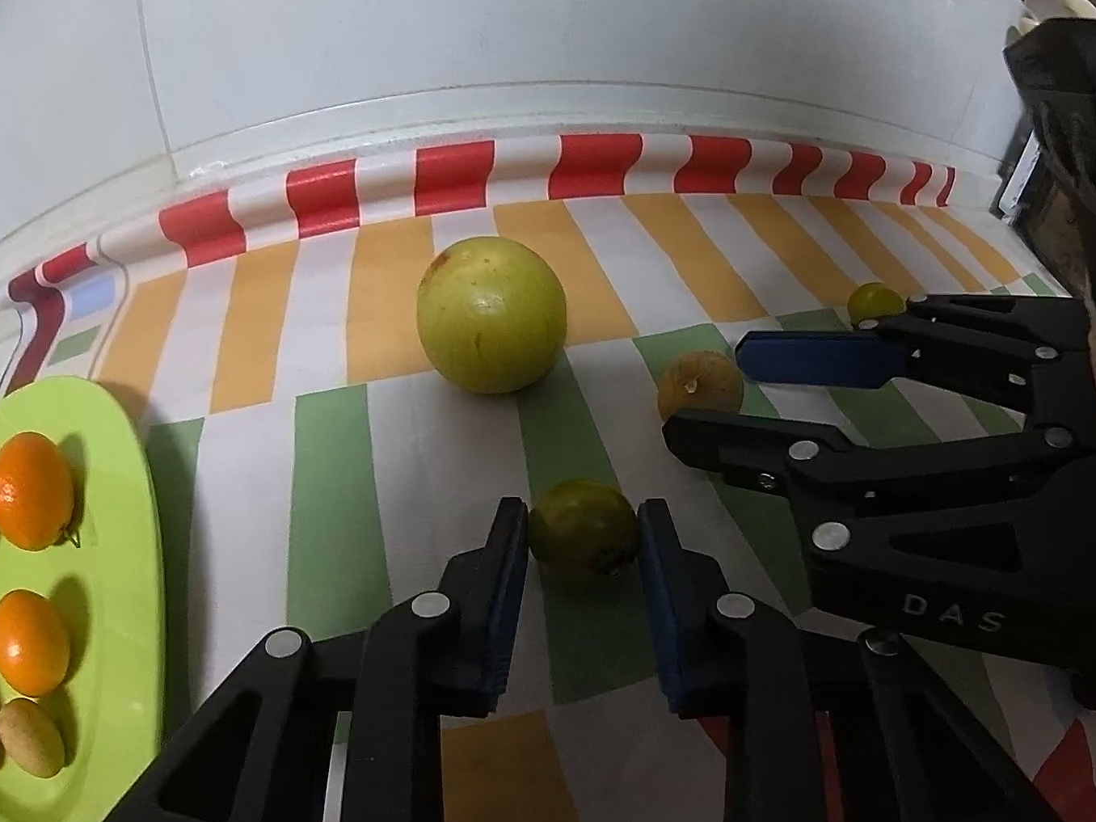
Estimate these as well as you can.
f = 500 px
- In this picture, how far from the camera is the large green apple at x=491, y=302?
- ~14.0 centimeters
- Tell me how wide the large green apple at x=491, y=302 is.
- ~4.6 centimeters
